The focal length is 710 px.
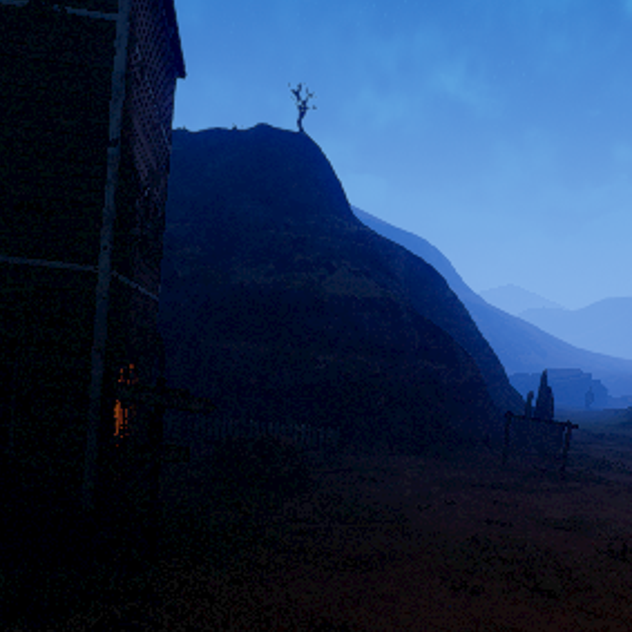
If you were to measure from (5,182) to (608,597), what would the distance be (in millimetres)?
12796

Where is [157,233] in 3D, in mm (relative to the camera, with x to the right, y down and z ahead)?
(-3993, -1964, 18471)

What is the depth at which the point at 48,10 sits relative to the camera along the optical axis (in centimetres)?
1210

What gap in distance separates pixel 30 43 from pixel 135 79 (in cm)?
196

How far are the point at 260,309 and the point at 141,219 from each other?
20.6 meters

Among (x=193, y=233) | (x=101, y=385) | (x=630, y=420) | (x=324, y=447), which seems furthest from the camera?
(x=630, y=420)

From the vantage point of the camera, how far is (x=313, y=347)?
3406cm

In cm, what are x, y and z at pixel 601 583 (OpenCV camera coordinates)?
(565, 532, 1351)

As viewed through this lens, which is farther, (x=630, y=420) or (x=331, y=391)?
(x=630, y=420)

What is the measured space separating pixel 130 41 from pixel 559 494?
62.3 feet

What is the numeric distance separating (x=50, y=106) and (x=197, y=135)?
50326mm

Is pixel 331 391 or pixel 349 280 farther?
pixel 349 280

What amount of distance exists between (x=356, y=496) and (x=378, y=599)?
26.0 feet

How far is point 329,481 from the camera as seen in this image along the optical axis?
2168cm

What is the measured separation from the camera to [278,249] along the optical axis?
44151 millimetres

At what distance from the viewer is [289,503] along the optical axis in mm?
17889

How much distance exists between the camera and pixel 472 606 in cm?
1183

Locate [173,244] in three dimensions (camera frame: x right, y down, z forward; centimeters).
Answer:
(-827, -387, 4236)

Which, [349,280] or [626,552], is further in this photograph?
[349,280]

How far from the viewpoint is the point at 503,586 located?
13.0 metres

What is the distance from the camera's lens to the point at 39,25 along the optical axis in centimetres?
1209

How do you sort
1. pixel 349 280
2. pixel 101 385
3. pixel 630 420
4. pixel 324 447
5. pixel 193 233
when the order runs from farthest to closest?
pixel 630 420 → pixel 193 233 → pixel 349 280 → pixel 324 447 → pixel 101 385

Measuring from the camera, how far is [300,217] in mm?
51605
